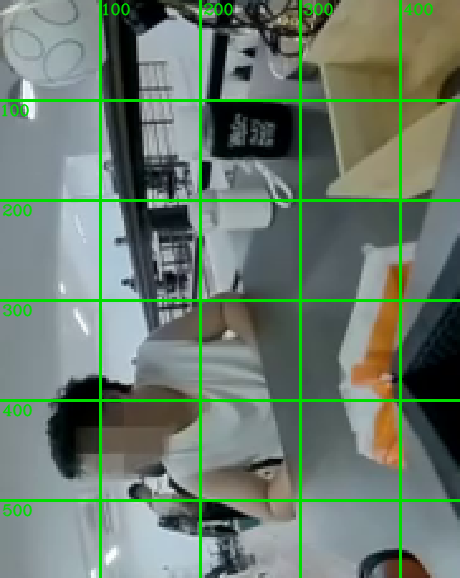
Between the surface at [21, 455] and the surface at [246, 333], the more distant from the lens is the surface at [21, 455].
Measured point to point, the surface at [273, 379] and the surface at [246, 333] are 7.6 inches apart.
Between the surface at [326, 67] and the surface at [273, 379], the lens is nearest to the surface at [326, 67].
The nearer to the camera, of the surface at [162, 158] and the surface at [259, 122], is the surface at [259, 122].
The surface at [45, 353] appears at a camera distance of 126.4 inches.
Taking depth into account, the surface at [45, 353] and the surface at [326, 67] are 144.4 inches apart.
